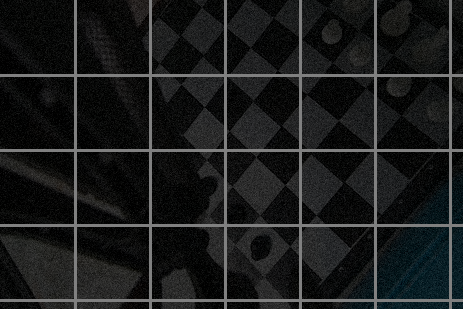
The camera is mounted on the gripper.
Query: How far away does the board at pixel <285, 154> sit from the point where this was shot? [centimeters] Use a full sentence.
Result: The camera is separated from the board at pixel <285, 154> by 24.6 cm.
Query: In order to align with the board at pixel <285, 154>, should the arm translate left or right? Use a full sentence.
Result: To center on the board at pixel <285, 154>, the arm must translate right.
